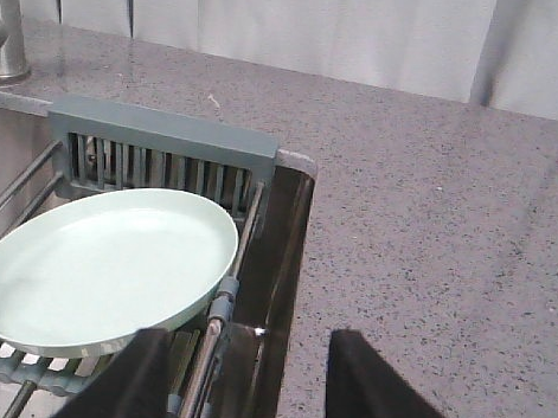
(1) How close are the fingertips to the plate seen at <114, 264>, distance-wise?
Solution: 0.327 meters.
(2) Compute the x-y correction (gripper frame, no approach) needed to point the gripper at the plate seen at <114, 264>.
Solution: 0.097 meters to the left and 0.112 meters down.
